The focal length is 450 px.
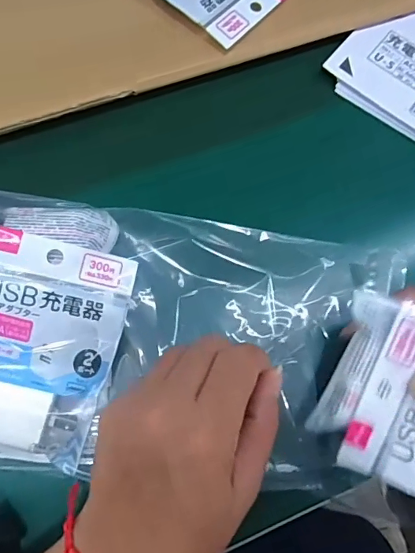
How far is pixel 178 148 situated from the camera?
0.36m

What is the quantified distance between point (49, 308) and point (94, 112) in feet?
0.55

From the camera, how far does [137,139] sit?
13.82 inches

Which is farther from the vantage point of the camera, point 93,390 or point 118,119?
point 118,119

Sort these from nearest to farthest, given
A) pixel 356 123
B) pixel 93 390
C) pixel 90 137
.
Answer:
pixel 93 390
pixel 90 137
pixel 356 123

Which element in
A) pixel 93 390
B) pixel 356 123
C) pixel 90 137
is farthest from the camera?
pixel 356 123

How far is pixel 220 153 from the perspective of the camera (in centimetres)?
37.5

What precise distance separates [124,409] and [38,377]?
7.5 cm

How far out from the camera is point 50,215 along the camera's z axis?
0.29 meters

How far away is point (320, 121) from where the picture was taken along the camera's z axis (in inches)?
15.13

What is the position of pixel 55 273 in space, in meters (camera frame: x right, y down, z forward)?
(-0.091, -0.002, 0.262)

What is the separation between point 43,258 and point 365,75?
30.1 centimetres

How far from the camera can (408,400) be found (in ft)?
0.87

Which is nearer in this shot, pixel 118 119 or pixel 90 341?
pixel 90 341

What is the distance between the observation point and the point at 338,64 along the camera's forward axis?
376mm

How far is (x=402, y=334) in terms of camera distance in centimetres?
26.0

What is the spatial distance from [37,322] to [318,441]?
0.615ft

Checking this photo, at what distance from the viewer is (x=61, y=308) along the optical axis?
26.3cm

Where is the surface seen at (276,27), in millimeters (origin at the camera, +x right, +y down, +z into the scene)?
(56, -201, 360)

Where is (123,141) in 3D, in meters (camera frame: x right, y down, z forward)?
(-0.067, -0.108, 0.349)

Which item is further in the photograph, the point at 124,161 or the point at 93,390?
the point at 124,161

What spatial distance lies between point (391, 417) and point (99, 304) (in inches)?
7.09

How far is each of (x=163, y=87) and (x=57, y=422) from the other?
256 mm
